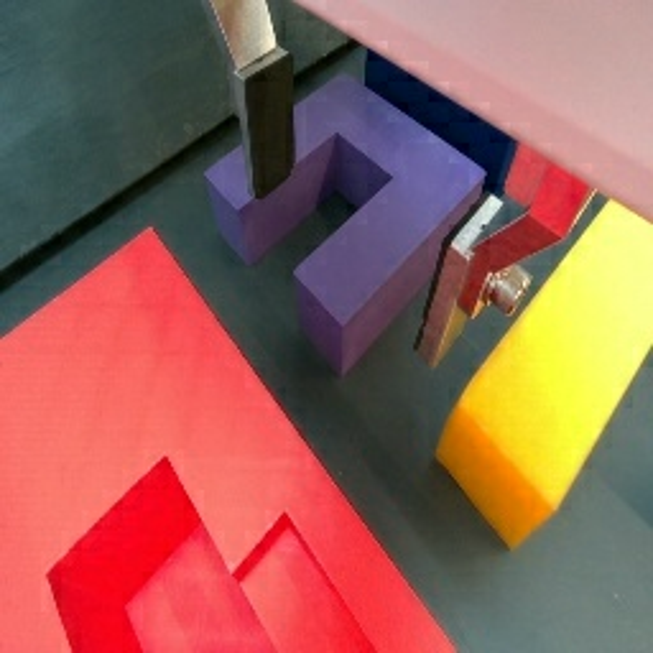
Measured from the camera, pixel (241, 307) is 19.9 cm away.
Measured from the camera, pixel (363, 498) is 15.6 cm away.
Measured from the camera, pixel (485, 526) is 15.0 cm away.
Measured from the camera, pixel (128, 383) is 11.9 cm away.
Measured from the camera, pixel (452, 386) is 17.6 cm away.
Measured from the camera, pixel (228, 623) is 13.3 cm away.
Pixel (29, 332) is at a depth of 12.8 cm.
